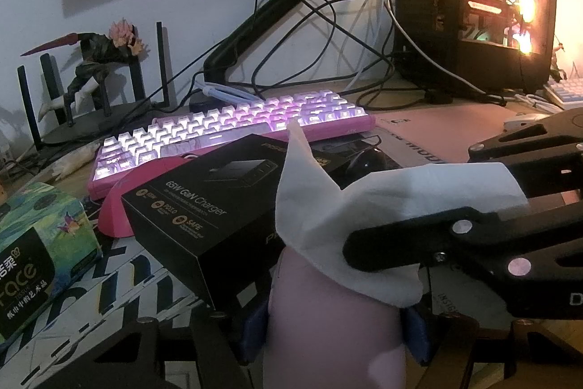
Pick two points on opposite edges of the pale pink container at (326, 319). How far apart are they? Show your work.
Actual span ≈ 4.9 cm
Edges: (269, 319), (399, 322)
Span in pixels = √((399 - 269)² + (322 - 319)²) = 130 px
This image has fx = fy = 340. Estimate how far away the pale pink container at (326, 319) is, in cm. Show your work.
Depth = focal length × actual span / span in pixels = 340 × 4.9 / 130 = 12.8 cm
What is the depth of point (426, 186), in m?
0.107
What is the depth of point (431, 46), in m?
0.570
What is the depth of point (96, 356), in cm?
6.5
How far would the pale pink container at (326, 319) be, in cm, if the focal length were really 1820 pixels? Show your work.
Depth = focal length × actual span / span in pixels = 1820 × 4.9 / 130 = 68.6 cm
